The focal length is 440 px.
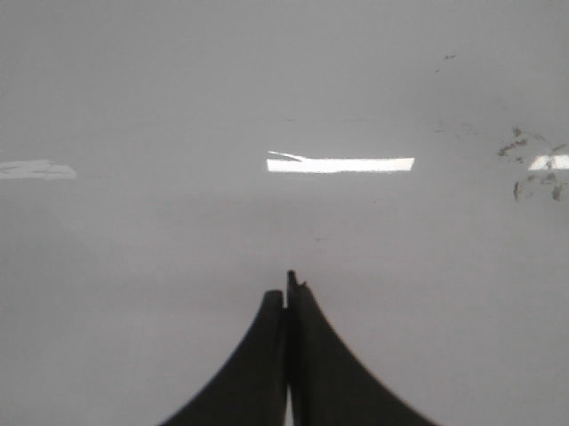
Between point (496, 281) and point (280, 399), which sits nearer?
point (280, 399)

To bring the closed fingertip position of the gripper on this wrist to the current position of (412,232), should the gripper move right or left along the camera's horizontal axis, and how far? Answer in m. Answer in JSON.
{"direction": "right", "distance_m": 0.105}

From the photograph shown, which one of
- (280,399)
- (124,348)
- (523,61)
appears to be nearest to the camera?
(280,399)

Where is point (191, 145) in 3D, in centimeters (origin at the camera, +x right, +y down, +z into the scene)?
(-7.6, -4.9, 36.9)

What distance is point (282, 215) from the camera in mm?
368

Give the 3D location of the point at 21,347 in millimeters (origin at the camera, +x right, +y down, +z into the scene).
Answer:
(-226, 126, 384)

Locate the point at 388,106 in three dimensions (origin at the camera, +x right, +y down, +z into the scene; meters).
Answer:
(0.087, -0.079, 0.359)

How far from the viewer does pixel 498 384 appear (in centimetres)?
36.4

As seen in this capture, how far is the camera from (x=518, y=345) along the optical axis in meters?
0.361

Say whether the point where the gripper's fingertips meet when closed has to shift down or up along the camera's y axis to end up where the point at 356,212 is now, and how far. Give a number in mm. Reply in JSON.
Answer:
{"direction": "up", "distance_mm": 24}

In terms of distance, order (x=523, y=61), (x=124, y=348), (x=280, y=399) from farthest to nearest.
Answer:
(x=124, y=348) → (x=523, y=61) → (x=280, y=399)

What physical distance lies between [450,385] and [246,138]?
0.266 m

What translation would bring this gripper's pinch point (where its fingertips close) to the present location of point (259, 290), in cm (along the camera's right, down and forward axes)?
(-2.2, 4.3, 25.5)

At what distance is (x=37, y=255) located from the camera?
1.245 ft

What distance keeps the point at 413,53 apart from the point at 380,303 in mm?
206

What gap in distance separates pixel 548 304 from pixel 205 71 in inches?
13.36

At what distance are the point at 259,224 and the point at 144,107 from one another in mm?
138

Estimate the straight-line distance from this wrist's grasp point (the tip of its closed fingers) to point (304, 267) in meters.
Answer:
0.253

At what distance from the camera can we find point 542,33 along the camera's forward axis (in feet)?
1.146

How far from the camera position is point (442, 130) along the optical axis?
35.7cm

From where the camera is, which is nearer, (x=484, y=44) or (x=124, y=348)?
(x=484, y=44)

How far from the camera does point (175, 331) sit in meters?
0.376

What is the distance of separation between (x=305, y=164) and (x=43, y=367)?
0.287 m

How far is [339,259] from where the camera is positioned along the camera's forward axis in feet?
1.202

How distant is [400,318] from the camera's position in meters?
0.365

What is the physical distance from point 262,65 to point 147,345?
0.844 feet

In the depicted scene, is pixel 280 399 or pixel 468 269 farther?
pixel 468 269
